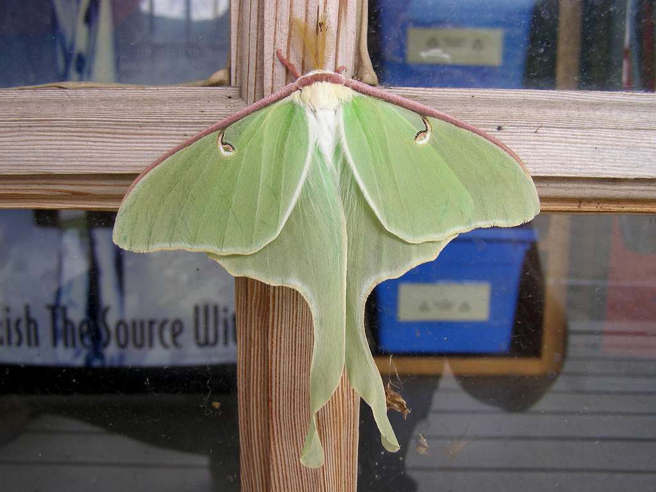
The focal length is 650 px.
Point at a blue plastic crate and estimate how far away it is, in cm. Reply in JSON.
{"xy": [457, 296], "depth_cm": 151.6}
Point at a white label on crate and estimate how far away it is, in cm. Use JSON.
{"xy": [444, 302], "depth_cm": 151.5}
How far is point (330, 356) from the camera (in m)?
0.915
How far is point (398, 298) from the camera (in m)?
1.510
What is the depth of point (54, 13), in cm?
133.0
